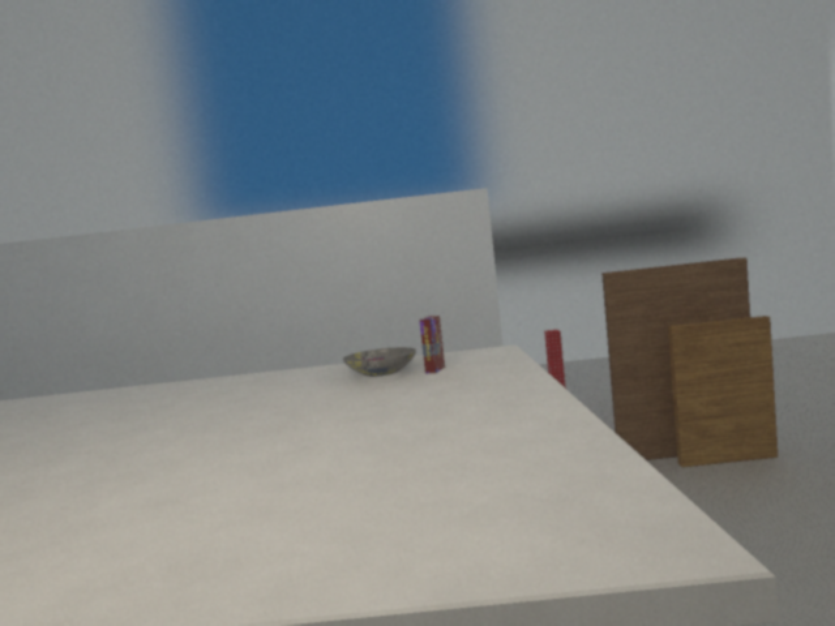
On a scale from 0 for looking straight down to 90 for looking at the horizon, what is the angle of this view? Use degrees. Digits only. 85
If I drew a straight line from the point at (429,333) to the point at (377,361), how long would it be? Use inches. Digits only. 4.0
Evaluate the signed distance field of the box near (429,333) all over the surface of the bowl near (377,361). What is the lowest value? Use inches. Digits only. 1.0
